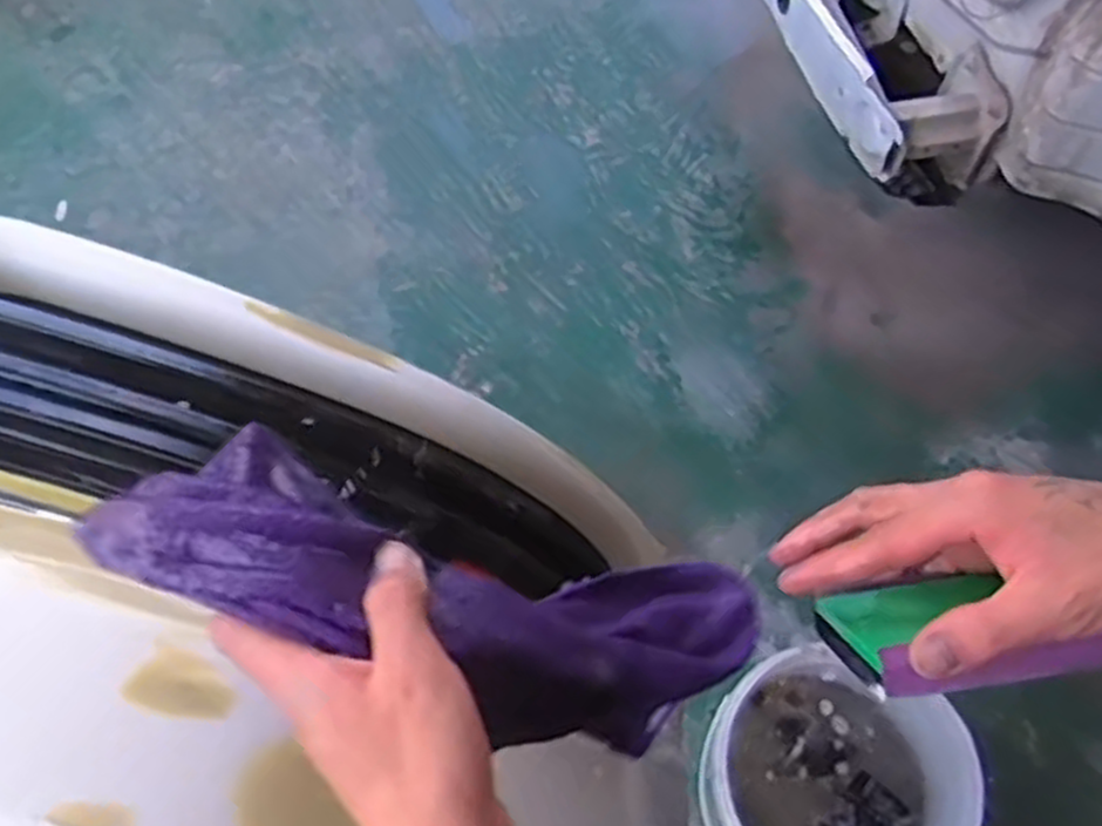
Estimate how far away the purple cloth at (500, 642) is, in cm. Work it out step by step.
Opposite edges: (103, 504), (709, 686)
Physical size ≈ 26.8 cm
Size in pixels = √((709 - 103)² + (686 - 504)²) = 633 px
Focal length ≈ 900 px
Depth = focal length · physical size / size in pixels = 900 · 26.8 / 633 = 38.1 cm
